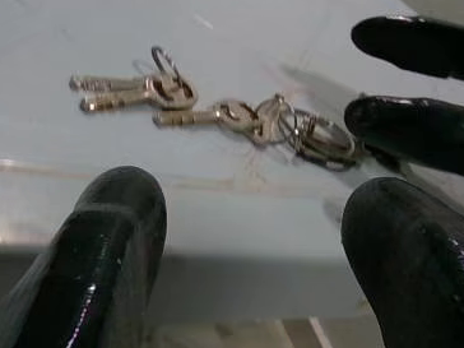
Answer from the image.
Q1. Where along the depth axis is the keys at [226, 106], counting from the camera?
A. 364 mm B. 574 mm C. 147 mm D. 231 mm
A1. D.

Q2. Checking: how far is the point at [68, 271] from my camera right now?
A. 37 mm B. 66 mm
A2. B.

Q3. Camera-wise, the point at [96, 279] or the point at [170, 166], which is closer?
A. the point at [170, 166] B. the point at [96, 279]
A3. B.

Q4. Going by depth from the camera, is the point at [319, 27] the nearer one relative to the point at [254, 201]?
A. Yes B. No
A4. B.

Q5. I need to know which is nearer the camera, the point at [360, 24] or the point at [20, 137].
A. the point at [20, 137] B. the point at [360, 24]
A5. A.

Q6. Determine the distance from the point at [254, 201] to the keys at [226, 106].
A. 60 mm B. 27 mm
A6. A.

